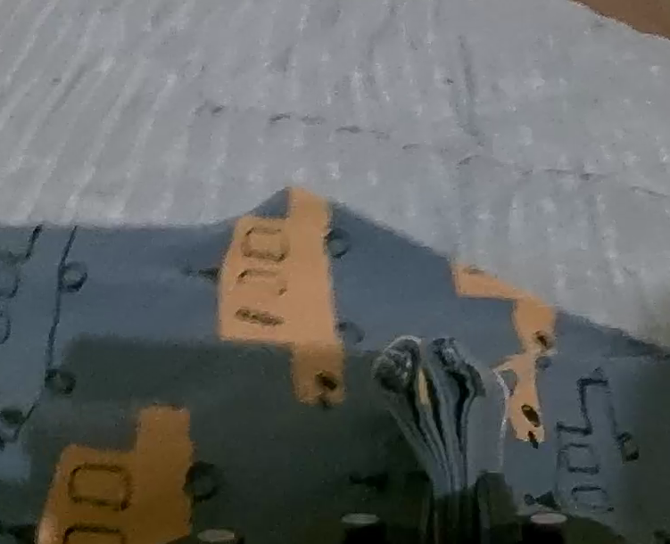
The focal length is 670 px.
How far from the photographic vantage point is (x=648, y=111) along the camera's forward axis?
0.437 m

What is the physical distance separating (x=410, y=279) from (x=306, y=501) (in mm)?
102

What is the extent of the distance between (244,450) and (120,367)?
48 millimetres

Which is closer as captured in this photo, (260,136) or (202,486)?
(202,486)

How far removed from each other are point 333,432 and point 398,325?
2.09 inches

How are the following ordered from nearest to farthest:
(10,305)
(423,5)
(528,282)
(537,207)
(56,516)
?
(56,516)
(10,305)
(528,282)
(537,207)
(423,5)

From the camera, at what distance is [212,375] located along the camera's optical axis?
0.208 meters

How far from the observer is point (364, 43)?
40.8 cm

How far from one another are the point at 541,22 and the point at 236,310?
1.266 ft

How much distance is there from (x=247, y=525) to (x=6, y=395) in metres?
0.083

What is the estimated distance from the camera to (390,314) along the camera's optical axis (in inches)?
9.52

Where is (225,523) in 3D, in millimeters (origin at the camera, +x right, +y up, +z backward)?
(-33, -69, -175)

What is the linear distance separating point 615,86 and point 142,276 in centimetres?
37.2

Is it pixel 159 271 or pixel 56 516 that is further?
pixel 159 271

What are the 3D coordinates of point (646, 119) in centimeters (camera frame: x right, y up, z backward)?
(21.8, 11.4, -42.9)

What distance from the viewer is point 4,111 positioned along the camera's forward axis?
0.289m

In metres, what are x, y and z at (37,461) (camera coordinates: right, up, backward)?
(-0.087, -0.051, -0.172)

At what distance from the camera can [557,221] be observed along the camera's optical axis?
1.079 feet

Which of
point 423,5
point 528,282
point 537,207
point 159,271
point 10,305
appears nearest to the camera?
point 10,305

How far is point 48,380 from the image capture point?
191 millimetres

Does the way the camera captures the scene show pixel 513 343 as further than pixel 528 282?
No

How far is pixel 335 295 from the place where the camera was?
24.1 cm

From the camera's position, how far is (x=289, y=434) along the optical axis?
20.0 centimetres
